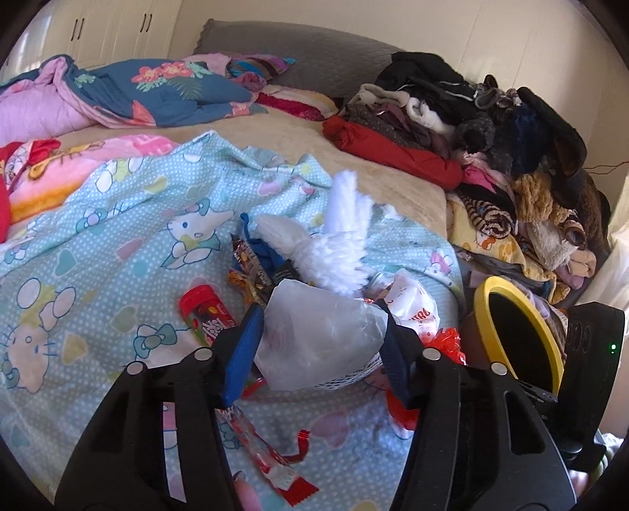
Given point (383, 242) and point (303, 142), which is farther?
point (303, 142)

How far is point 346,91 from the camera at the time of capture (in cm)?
120.1

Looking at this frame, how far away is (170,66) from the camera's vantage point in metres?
0.537

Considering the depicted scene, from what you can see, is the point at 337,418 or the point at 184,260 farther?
the point at 184,260

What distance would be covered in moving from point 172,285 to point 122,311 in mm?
56

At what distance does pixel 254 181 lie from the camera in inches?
13.43

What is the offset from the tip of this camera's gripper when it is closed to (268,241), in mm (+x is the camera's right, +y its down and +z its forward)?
(-42, -43, 91)

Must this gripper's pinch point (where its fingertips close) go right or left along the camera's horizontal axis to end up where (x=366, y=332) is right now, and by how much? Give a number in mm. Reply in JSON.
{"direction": "right", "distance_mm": 24}

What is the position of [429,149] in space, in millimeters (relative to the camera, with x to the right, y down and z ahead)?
(455, -396, 816)

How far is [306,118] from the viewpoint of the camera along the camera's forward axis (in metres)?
1.008

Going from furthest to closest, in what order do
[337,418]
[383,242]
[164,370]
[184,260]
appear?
[383,242]
[184,260]
[337,418]
[164,370]

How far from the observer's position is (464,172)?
777 millimetres

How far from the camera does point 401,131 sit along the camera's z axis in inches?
31.97

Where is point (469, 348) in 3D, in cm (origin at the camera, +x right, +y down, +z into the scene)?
(20.4, 12.9, 25.1)

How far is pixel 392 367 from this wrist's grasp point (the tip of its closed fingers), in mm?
57

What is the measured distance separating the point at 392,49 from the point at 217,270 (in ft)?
5.256

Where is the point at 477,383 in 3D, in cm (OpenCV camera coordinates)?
(5.6, 4.6, 6.0)

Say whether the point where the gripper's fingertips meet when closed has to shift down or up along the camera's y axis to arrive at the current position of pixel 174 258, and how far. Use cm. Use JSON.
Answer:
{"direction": "up", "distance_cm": 2.6}

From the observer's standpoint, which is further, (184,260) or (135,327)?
(184,260)

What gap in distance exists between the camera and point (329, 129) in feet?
2.582

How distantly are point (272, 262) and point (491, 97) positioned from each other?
3.572ft

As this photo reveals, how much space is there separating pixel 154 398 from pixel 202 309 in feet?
0.370

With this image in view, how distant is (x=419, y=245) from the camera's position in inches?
14.11

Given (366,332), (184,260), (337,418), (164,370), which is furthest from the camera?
(184,260)

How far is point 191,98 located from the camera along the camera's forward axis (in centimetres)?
57.3

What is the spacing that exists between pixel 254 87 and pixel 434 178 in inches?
34.85
